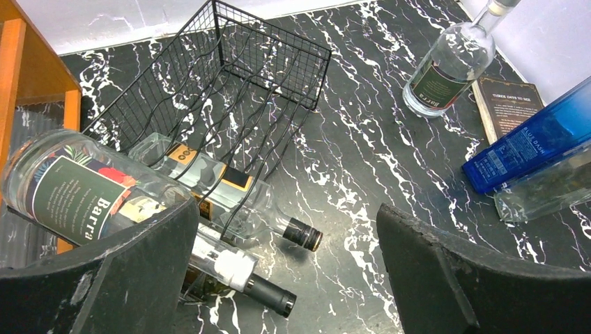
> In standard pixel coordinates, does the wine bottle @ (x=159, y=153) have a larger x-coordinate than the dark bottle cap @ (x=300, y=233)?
No.
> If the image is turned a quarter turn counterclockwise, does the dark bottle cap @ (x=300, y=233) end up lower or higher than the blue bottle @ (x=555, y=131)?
Lower.
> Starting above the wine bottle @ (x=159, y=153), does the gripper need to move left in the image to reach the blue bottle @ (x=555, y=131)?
No.
